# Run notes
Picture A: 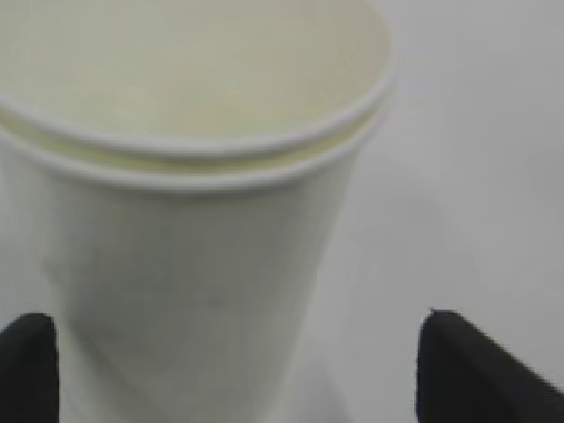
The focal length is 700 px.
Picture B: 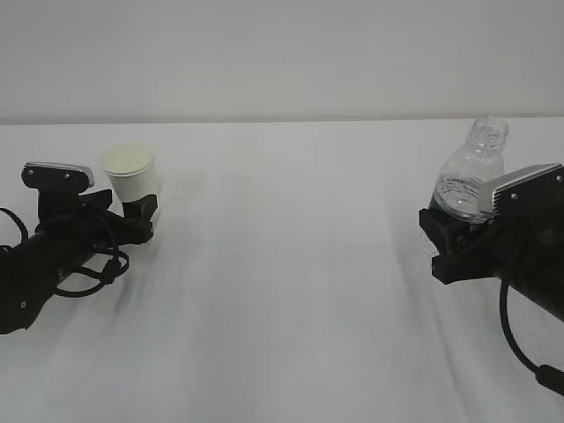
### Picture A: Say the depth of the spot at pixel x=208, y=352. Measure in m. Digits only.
0.119

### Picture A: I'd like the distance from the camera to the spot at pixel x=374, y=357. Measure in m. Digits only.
0.172

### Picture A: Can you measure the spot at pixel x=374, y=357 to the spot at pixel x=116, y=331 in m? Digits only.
0.079

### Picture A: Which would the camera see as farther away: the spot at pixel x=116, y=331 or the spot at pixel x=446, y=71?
spot at pixel x=446, y=71

